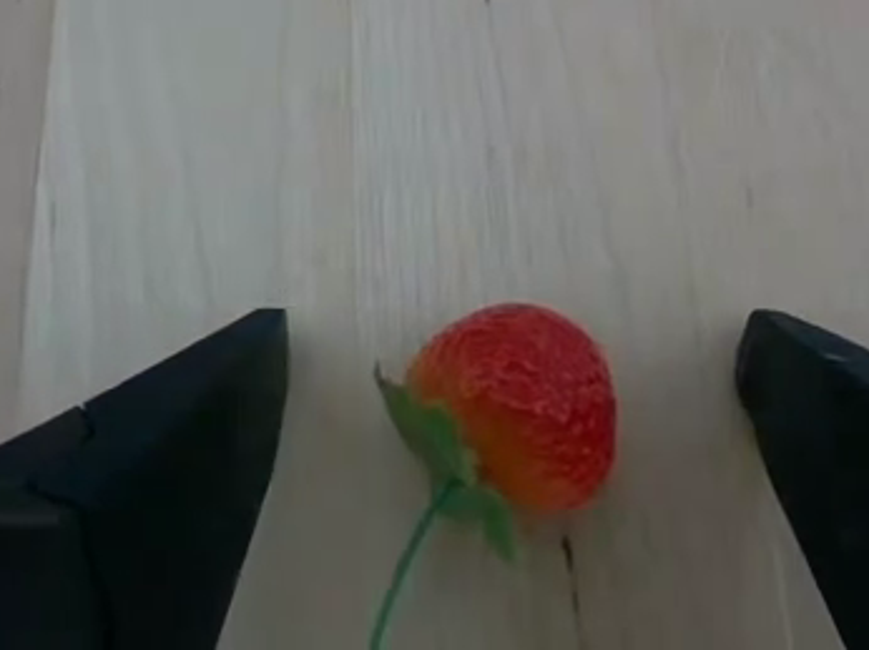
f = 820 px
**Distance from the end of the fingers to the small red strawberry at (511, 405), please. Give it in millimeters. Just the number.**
17

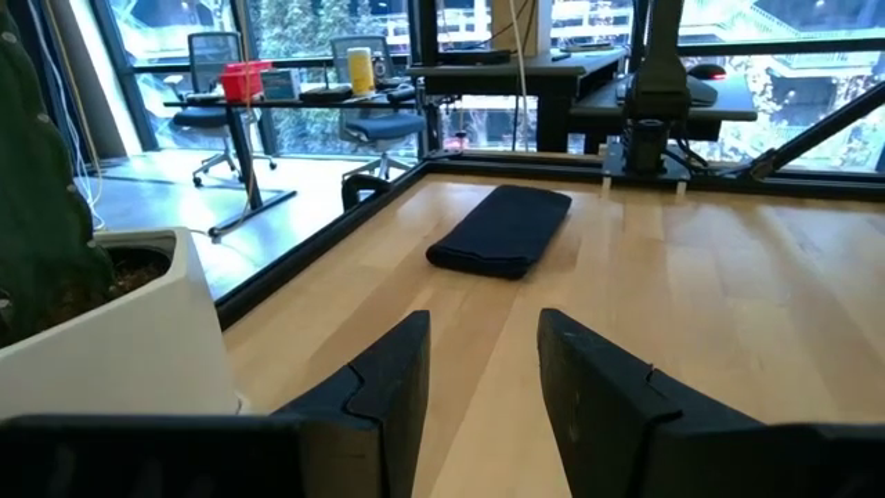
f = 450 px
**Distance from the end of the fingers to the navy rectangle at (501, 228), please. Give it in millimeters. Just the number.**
425

